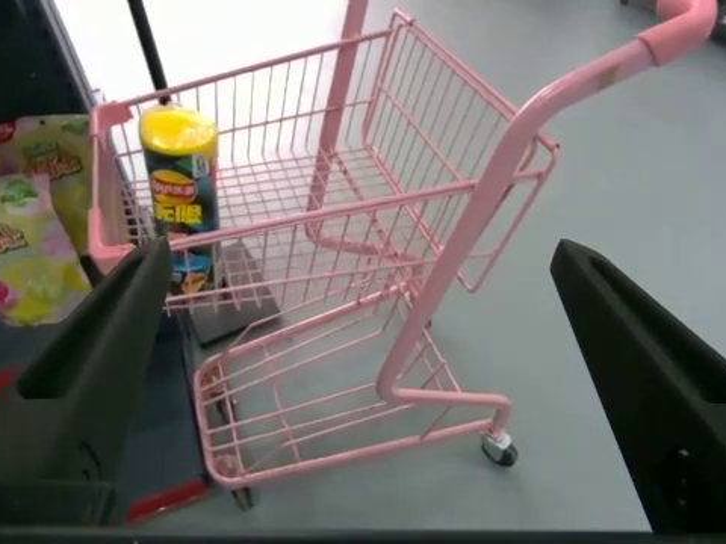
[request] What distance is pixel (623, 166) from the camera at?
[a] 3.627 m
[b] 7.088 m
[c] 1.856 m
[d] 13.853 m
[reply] c
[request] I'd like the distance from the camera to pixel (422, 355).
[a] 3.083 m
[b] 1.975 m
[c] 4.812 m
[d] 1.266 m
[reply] d
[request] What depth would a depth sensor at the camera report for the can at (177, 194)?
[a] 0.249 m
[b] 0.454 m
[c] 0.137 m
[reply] b
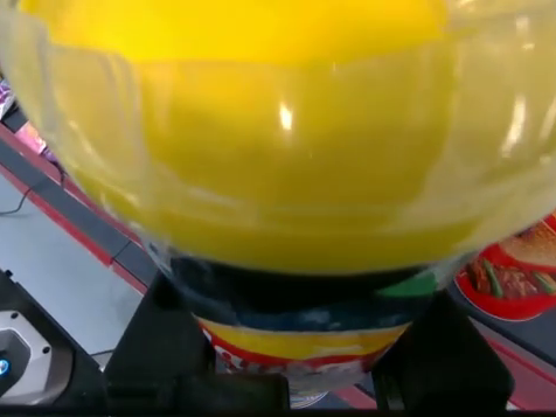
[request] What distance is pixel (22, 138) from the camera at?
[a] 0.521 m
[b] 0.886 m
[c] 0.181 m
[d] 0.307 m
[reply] b
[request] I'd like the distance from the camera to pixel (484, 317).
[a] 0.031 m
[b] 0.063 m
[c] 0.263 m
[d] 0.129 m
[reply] c
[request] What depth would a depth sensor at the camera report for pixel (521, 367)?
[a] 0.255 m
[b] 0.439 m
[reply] a
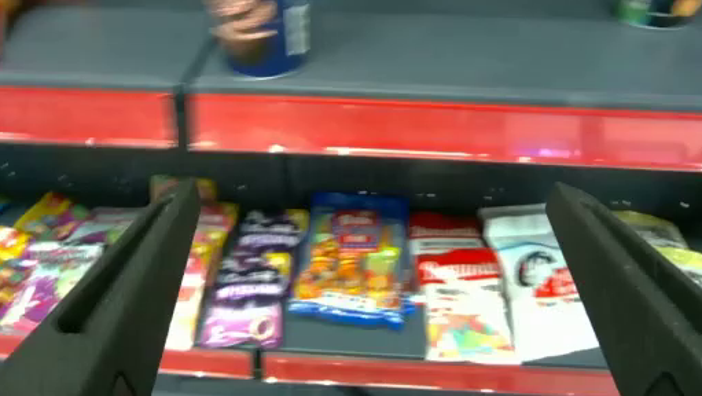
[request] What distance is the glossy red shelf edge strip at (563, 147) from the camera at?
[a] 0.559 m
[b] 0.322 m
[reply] b
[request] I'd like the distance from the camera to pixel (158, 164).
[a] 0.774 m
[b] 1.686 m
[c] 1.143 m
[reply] a
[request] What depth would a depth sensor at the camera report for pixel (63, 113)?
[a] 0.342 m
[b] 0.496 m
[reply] a
